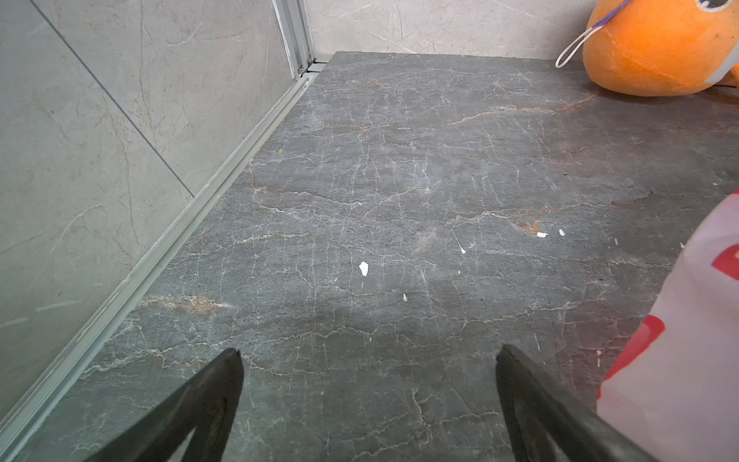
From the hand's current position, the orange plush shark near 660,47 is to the right.
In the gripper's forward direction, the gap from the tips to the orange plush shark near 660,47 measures 19 cm.
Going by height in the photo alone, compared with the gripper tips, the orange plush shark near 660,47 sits higher.
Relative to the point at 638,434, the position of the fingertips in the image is higher.
